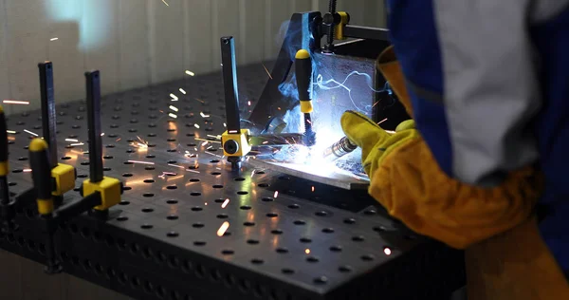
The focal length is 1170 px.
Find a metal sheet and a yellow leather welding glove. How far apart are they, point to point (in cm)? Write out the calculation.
Metal sheet: pixel (316, 174), depth ≈ 220.1 cm
Yellow leather welding glove: pixel (431, 184), depth ≈ 188.4 cm
Gap across the image ≈ 17.6 cm
Depth gap = 220.1 - 188.4 = 31.7 cm
Straight-line distance = sqrt(gap across the image^2 + depth gap^2) = sqrt(17.6^2 + 31.7^2) = 36.3 cm
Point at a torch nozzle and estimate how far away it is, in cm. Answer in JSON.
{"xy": [339, 149], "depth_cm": 232.3}
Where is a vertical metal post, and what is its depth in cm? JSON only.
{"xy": [94, 125], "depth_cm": 204.2}
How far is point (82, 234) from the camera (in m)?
2.096
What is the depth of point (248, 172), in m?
2.368
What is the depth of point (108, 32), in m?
2.954
